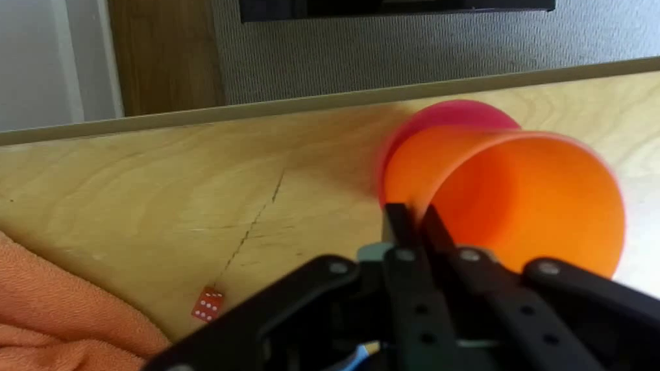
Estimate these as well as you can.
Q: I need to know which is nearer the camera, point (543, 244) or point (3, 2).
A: point (543, 244)
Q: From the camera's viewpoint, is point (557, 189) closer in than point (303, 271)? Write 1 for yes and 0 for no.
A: 0
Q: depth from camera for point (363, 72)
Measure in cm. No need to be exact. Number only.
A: 106
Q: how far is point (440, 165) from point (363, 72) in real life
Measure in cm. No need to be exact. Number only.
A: 92
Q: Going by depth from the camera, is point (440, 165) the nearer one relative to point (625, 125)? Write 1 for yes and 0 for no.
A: 1
